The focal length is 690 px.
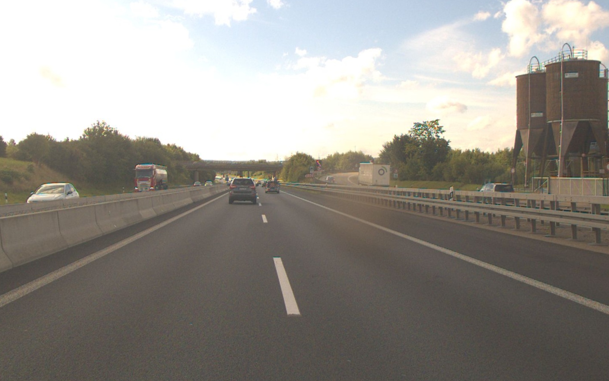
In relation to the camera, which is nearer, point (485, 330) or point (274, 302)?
point (485, 330)

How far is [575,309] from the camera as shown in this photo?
8.40 meters

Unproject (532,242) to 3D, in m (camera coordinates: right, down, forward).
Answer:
(5.79, 1.26, 17.71)

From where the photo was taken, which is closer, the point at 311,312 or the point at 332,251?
the point at 311,312

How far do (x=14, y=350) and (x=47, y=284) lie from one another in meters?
4.07

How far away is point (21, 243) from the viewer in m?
12.4

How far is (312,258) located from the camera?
44.5 feet

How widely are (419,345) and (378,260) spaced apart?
23.0 feet

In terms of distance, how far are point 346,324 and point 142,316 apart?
2.30 metres

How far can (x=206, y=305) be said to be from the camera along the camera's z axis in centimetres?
855

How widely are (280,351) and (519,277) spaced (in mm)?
6333

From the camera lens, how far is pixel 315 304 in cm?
877

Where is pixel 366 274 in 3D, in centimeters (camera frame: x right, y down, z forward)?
(102, 133, 1152)

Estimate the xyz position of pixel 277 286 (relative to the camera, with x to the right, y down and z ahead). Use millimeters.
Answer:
(-400, 1337, 10094)

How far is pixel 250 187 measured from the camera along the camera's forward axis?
145ft

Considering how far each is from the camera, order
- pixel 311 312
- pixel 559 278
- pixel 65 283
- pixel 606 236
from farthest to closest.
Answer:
pixel 606 236 → pixel 559 278 → pixel 65 283 → pixel 311 312

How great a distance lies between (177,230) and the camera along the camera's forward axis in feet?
69.0

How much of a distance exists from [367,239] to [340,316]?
1056cm

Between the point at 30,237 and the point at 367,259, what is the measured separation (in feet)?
21.3

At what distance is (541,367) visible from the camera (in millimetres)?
5806

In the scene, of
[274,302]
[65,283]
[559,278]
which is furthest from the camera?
[559,278]

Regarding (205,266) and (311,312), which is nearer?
(311,312)

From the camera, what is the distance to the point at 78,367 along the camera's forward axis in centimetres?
564
